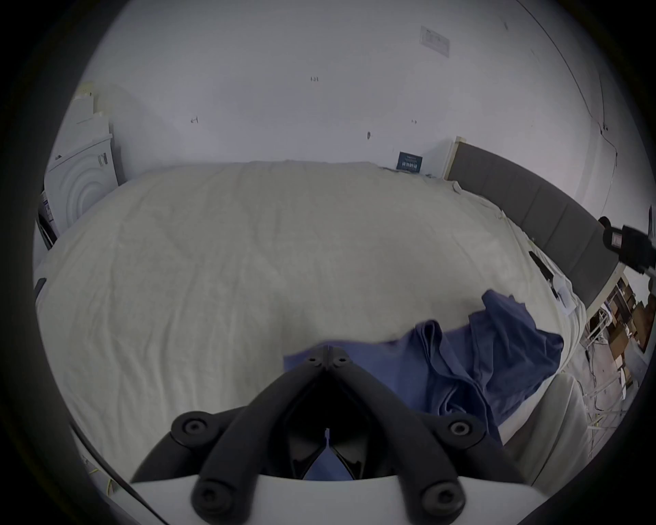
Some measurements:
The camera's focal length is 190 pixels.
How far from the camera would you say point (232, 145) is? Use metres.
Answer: 0.846m
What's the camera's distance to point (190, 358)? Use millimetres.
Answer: 164mm
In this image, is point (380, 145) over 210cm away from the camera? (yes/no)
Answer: no
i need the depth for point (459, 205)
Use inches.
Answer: 26.3in
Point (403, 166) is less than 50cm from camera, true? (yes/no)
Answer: no
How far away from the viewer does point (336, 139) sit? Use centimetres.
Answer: 93.4cm
